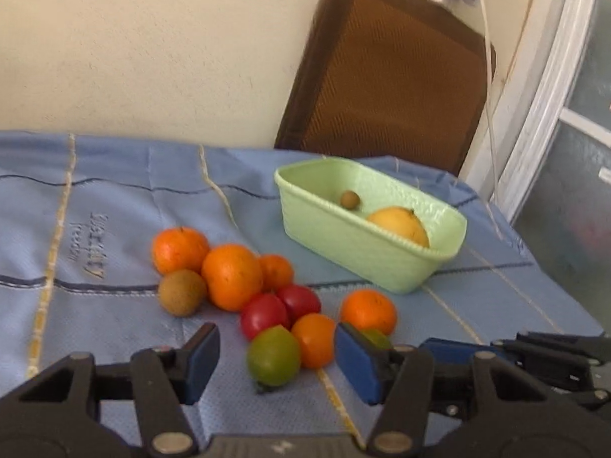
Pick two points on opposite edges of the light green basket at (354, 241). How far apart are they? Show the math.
Actual size ~ 16.1 cm
Edge pixels: (274, 174), (446, 262)
Size in pixels = sqrt((446 - 274)**2 + (262 - 174)**2) = 193 px
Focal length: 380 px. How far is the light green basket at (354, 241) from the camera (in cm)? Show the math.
Depth = focal length * actual size / size in pixels = 380 * 16.1 / 193 = 31.7 cm
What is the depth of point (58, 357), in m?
0.162
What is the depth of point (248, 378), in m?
0.193
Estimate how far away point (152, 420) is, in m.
0.066
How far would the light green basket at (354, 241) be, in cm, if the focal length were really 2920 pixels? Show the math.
Depth = focal length * actual size / size in pixels = 2920 * 16.1 / 193 = 243.6 cm
